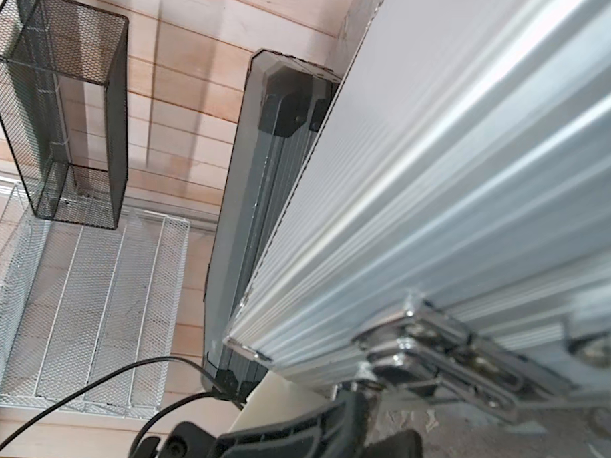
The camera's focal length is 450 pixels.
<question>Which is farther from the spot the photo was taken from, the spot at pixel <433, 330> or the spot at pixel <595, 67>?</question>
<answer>the spot at pixel <433, 330></answer>
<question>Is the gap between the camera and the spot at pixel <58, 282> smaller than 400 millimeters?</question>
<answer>no</answer>
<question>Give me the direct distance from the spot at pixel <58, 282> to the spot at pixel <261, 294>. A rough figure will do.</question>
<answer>approx. 742 millimeters</answer>
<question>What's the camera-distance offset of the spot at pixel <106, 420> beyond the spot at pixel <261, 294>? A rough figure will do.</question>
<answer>approx. 626 millimeters</answer>
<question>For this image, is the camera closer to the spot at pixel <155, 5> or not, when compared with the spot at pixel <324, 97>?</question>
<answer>no</answer>
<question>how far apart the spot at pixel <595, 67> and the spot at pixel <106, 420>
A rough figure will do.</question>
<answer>approx. 866 millimeters</answer>
